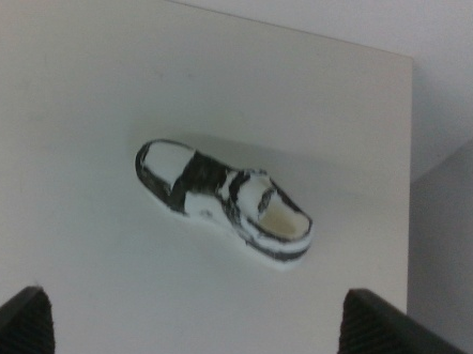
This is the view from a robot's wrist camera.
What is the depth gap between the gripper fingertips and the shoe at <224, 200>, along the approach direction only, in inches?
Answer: 10.1 in in the pointing direction.
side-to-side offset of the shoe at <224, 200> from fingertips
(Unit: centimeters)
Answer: 3.4 cm to the right, roughly.
